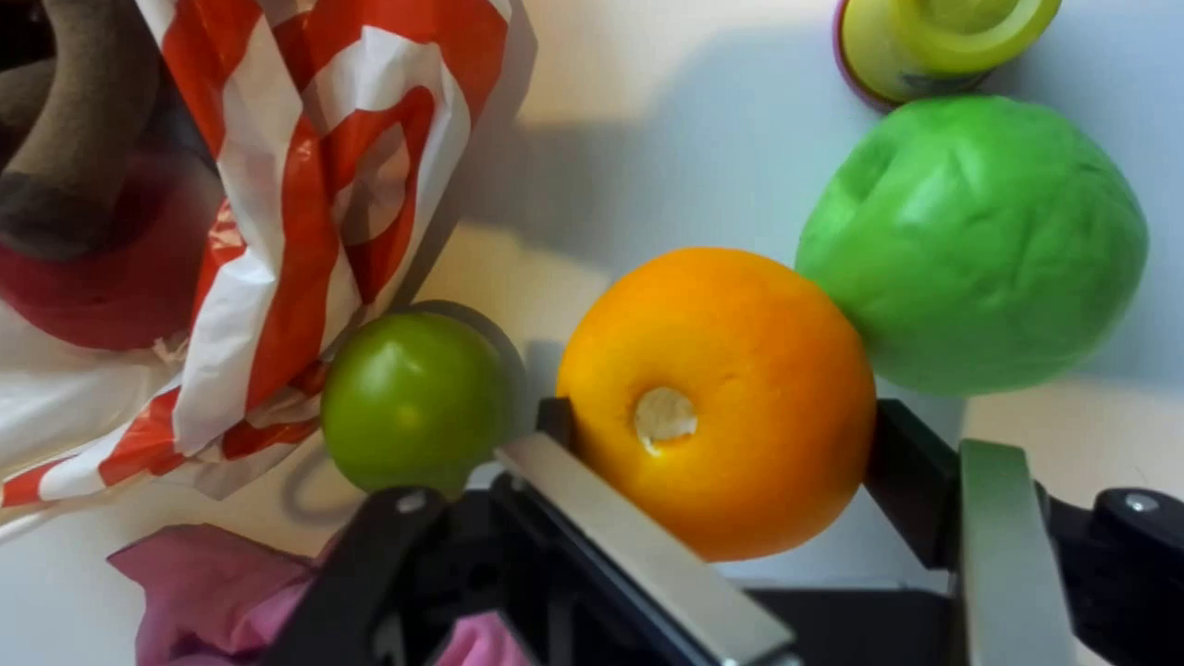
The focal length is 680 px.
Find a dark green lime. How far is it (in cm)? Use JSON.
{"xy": [415, 397], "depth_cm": 21.9}
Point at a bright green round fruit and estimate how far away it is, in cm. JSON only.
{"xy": [970, 251], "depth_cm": 15.0}
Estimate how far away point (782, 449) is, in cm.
13.0
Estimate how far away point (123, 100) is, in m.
0.207
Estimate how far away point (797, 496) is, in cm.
13.3
